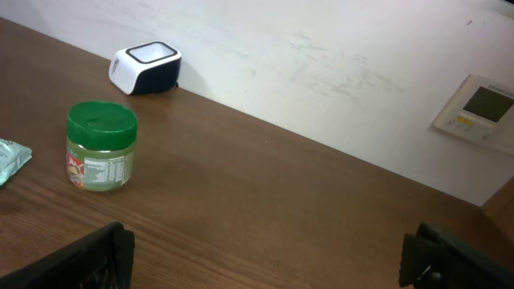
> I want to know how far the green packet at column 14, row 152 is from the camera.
26.7 centimeters
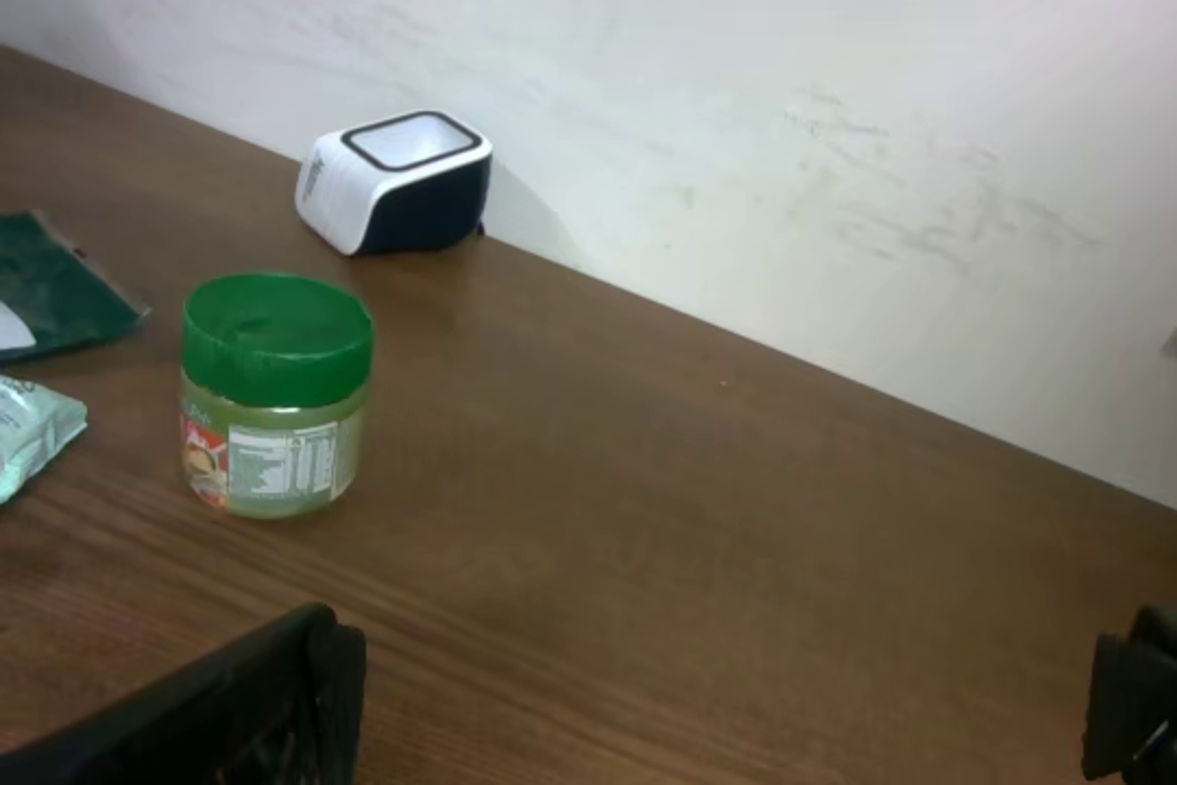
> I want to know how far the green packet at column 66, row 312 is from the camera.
34.6 centimeters
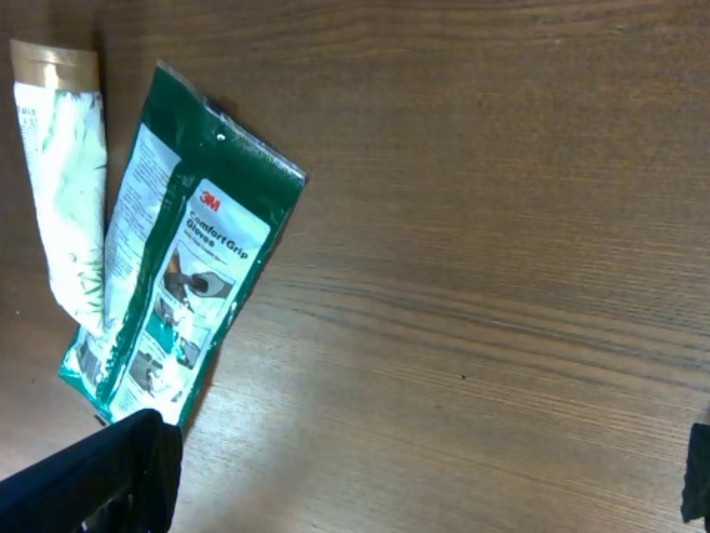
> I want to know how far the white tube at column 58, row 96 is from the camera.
31.6 centimeters
